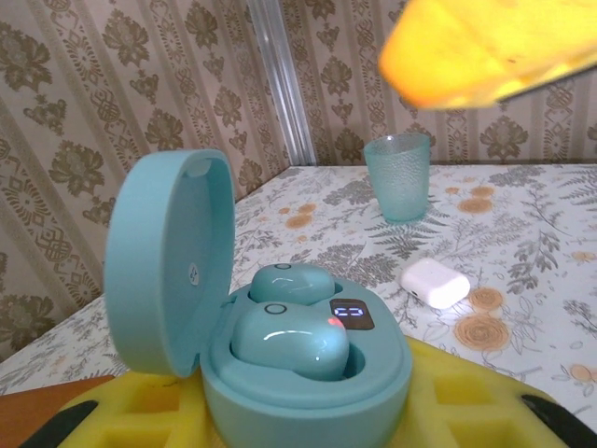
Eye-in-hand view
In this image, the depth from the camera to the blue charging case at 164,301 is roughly 1.9 inches.
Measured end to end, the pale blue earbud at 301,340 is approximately 0.8 inches.
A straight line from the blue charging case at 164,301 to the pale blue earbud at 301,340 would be 0.9 inches long.
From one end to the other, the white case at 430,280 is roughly 2.2 inches.
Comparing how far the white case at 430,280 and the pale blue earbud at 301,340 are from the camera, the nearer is the pale blue earbud.
